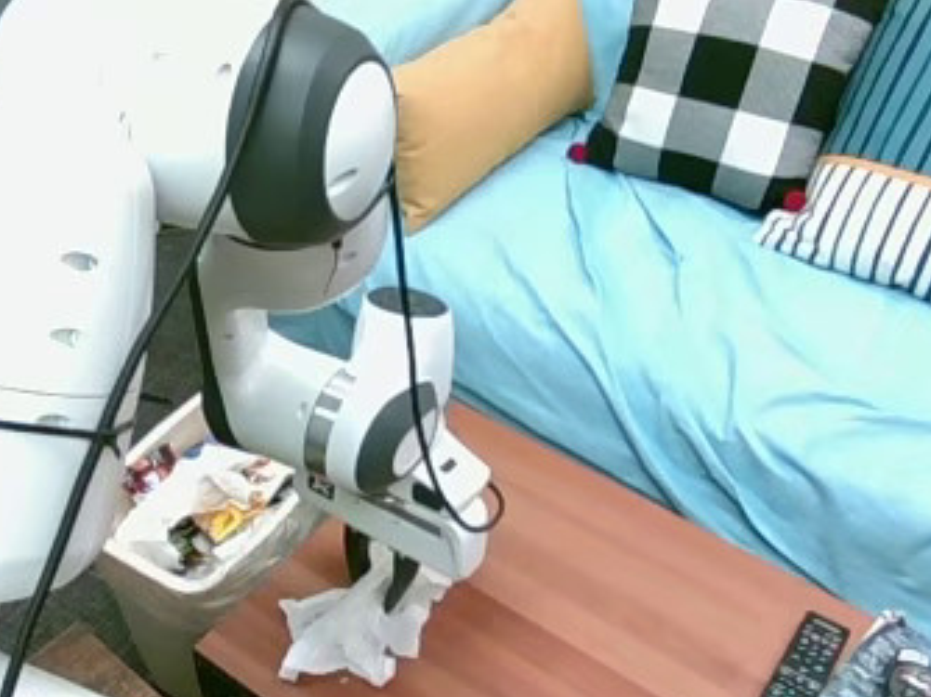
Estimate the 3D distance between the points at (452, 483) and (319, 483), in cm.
16.2
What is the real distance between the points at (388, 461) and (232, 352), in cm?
14.4
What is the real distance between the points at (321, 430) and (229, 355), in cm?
9.2
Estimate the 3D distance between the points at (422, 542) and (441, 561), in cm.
2.5
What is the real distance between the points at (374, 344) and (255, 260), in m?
0.209
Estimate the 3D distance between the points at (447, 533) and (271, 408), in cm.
22.0
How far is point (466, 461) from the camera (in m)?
0.968
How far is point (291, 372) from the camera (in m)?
0.854
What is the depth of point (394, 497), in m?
0.987
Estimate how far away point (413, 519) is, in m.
0.994
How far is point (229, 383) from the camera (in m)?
0.841
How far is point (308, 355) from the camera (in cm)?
87.0
